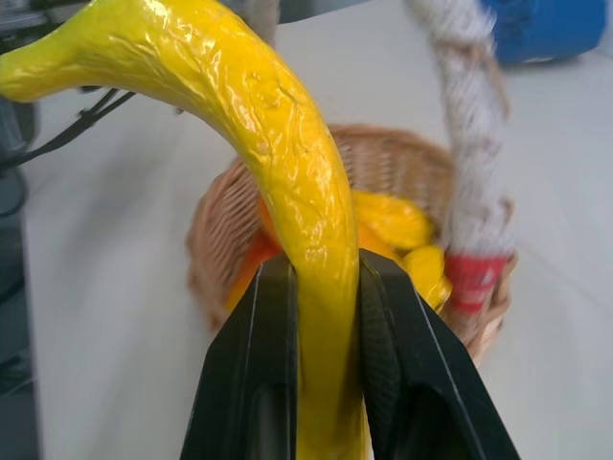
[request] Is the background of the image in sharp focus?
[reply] No, the background appears blurred.
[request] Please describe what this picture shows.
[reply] A yellow, glossy, banana-shaped object is held between dark gripper fingers above a pale surface, with a wicker basket containing yellow and orange items behind it.
[request] Please verify whether the lens is less than 40 centimetres from the surface at (393, 158).
[reply] Yes
[request] What is the depth value of the surface at (37, 335) in centimeters? No need to be exact.
[reply] About 32 centimetres
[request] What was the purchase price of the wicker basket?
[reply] The price of the basket cannot be determined from the photo.
